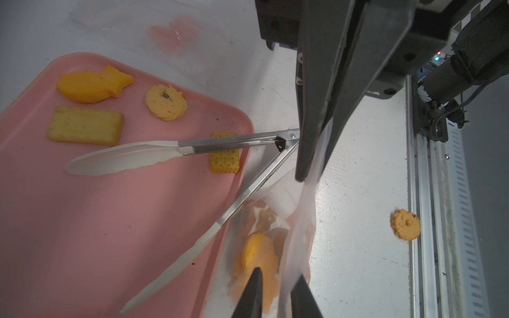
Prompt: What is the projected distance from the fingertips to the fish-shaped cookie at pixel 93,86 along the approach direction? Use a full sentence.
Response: To be level with the fish-shaped cookie at pixel 93,86, the gripper must still advance 14.6 cm.

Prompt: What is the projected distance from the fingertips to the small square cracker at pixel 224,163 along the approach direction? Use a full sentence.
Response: To be level with the small square cracker at pixel 224,163, the gripper must still advance 12.5 cm.

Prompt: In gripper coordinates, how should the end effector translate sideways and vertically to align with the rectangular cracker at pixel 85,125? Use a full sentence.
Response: To line the gripper up with the rectangular cracker at pixel 85,125 in its own frame, it should move 19.0 cm to the left and 4.4 cm up.

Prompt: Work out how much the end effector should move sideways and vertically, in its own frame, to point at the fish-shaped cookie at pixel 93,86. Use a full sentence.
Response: The alignment correction needed for the fish-shaped cookie at pixel 93,86 in gripper coordinates is 18.8 cm to the left and 7.7 cm up.

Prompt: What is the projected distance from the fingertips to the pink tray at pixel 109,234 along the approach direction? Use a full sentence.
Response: To be level with the pink tray at pixel 109,234, the gripper must still advance 6.2 cm.

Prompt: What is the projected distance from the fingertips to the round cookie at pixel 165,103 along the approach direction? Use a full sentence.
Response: To be level with the round cookie at pixel 165,103, the gripper must still advance 15.8 cm.

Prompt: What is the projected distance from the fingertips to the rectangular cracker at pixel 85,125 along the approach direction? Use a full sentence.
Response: To be level with the rectangular cracker at pixel 85,125, the gripper must still advance 12.1 cm.

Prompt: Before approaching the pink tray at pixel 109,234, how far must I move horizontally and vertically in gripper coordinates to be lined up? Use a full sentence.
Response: In the tool frame, pointing the fingers straight at the pink tray at pixel 109,234 calls for a shift of 15.1 cm to the left and 3.8 cm down.

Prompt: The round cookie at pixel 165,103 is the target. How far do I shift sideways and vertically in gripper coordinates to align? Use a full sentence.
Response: Aligning the claw with the round cookie at pixel 165,103 in the gripper's own frame takes 12.2 cm to the left and 6.0 cm up.

